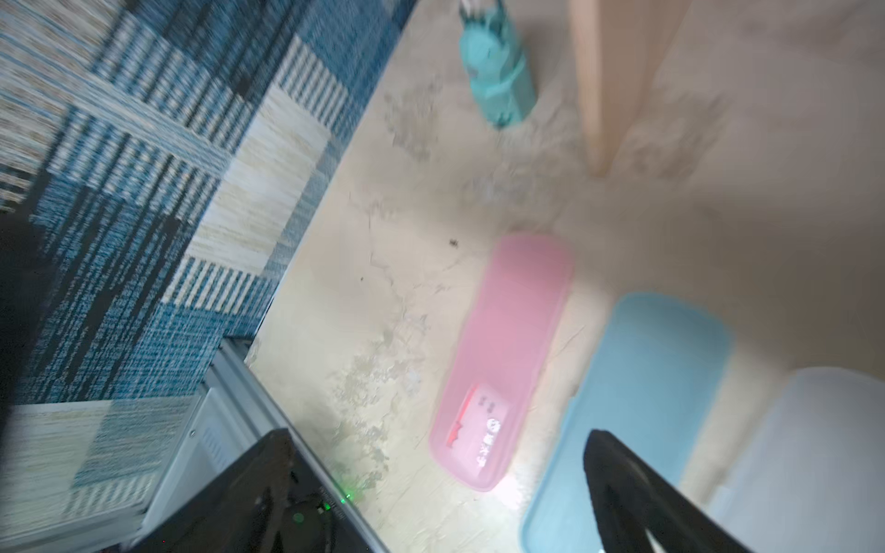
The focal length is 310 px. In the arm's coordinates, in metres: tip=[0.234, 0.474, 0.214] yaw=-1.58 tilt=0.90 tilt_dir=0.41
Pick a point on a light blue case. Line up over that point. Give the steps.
Light blue case: at (650, 385)
Where the gripper would land: (546, 411)
Gap right in the picture ≈ 0.079 m
Gap up in the picture ≈ 0.021 m
Picture right, in the arm's axes = (cos(yaw), sin(yaw)) = (cos(-1.58), sin(-1.58)) = (-0.009, -1.000)
Picture up, in the arm's axes = (-sin(yaw), cos(yaw)) = (1.000, -0.009)
Move = gap right * picture right + gap up * picture up = 0.079 * (-0.009, -1.000) + 0.021 * (1.000, -0.009) = (0.020, -0.079) m
Target = tip + move = (0.234, 0.474) + (0.020, -0.079) = (0.254, 0.395) m
Length of the move = sqrt(0.020^2 + (-0.079)^2) = 0.081 m
Lined up before moving (within 0.02 m)? 0.081 >= 0.02, so no
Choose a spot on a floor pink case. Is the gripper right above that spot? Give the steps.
Floor pink case: at (508, 331)
Where the gripper would land: (546, 411)
Gap right in the picture ≈ -0.028 m
Gap up in the picture ≈ 0.066 m
Picture right, in the arm's axes = (cos(yaw), sin(yaw)) = (cos(-1.58), sin(-1.58)) = (-0.009, -1.000)
Picture up, in the arm's axes = (-sin(yaw), cos(yaw)) = (1.000, -0.009)
Move = gap right * picture right + gap up * picture up = -0.028 * (-0.009, -1.000) + 0.066 * (1.000, -0.009) = (0.066, 0.027) m
Target = tip + move = (0.234, 0.474) + (0.066, 0.027) = (0.300, 0.501) m
Length of the move = sqrt(0.066^2 + 0.027^2) = 0.071 m
Lined up (within 0.02 m)? 0.071 >= 0.02, so no
